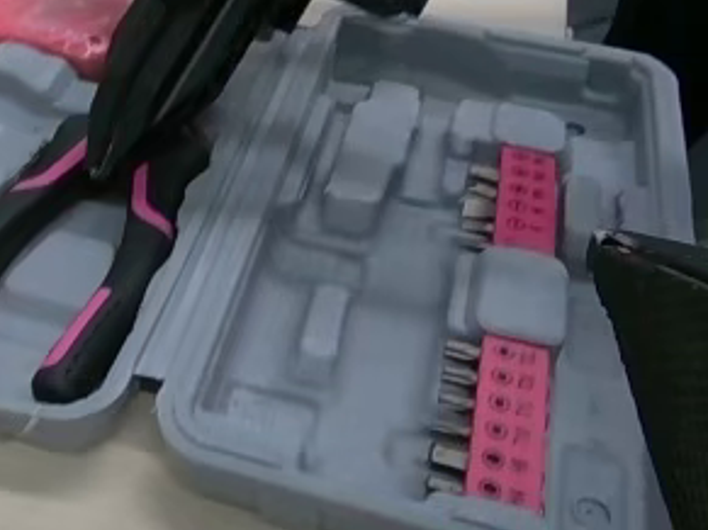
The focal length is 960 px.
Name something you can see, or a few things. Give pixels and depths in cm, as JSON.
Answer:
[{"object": "pink tape measure", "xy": [52, 6], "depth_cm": 32.1}]

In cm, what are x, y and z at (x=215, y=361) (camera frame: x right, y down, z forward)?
(-3.4, 2.3, 23.3)

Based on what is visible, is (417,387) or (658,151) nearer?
(417,387)

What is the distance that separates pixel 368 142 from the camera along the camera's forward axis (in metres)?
0.29

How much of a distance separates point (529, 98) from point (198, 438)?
0.609 feet

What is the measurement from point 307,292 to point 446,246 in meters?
0.04

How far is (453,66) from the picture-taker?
0.34m

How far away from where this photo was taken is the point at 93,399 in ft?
0.72

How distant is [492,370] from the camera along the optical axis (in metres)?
0.24

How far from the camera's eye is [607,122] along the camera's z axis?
331 mm

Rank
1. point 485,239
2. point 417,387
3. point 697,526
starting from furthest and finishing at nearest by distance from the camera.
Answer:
point 485,239 > point 417,387 > point 697,526

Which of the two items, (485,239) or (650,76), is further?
(650,76)

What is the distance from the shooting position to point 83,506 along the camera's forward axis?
21.8 centimetres

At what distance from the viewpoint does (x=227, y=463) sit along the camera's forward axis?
0.682 ft

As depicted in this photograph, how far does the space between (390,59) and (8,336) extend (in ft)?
0.55

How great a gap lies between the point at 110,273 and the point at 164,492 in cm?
5.9

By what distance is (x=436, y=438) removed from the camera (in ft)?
0.76

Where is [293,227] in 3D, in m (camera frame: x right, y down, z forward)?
(-0.018, -0.011, 0.271)
